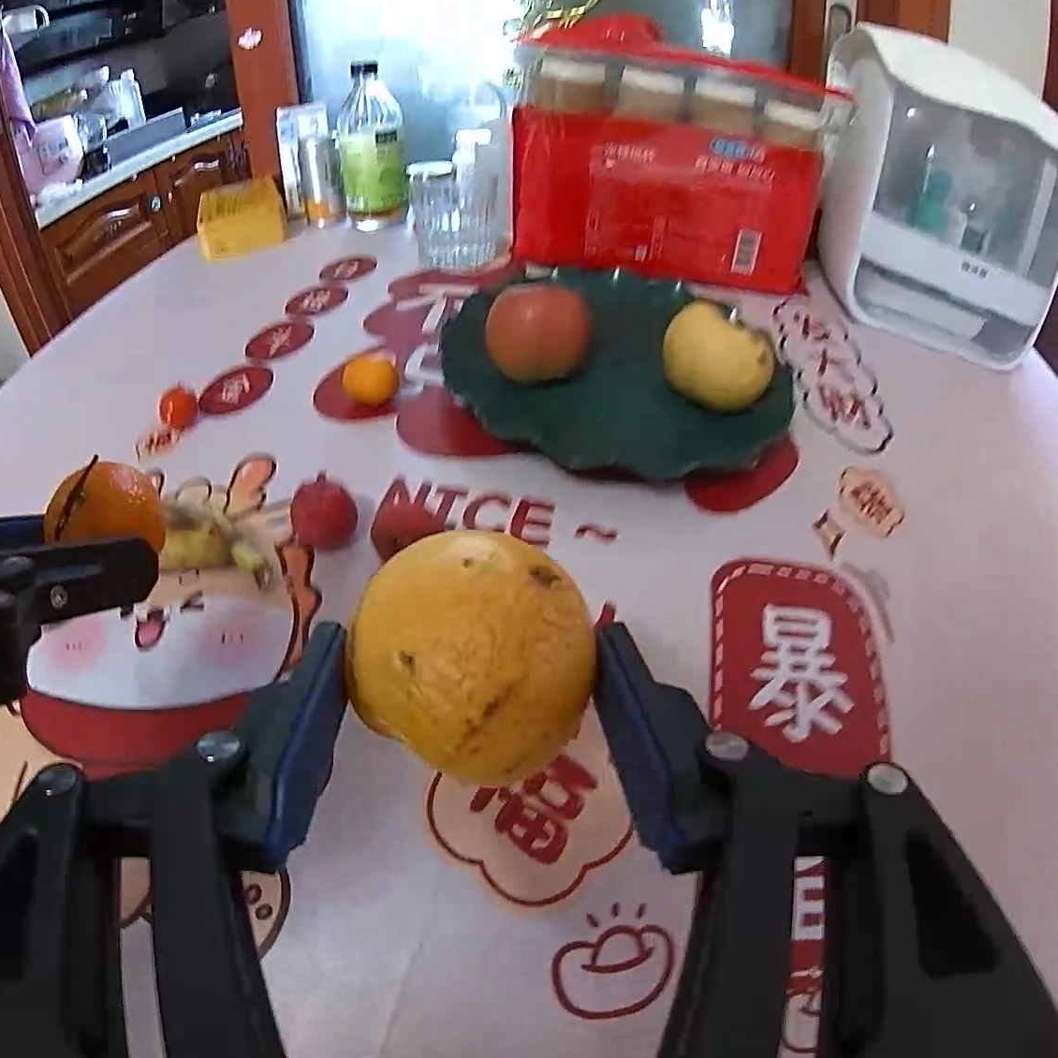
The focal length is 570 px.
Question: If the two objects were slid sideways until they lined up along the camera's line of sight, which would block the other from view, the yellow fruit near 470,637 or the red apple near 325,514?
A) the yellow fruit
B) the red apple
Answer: A) the yellow fruit

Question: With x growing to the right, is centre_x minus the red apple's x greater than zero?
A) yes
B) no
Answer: A) yes

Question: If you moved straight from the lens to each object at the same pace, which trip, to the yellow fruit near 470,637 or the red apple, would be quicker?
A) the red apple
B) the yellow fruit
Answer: B) the yellow fruit

